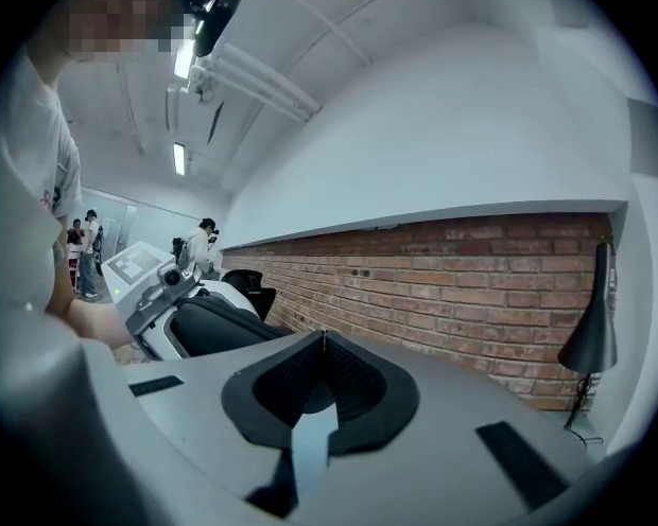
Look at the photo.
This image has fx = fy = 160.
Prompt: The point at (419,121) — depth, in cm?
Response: 55.2

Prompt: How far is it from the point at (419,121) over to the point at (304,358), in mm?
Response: 974

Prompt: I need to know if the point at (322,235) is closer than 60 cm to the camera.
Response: No

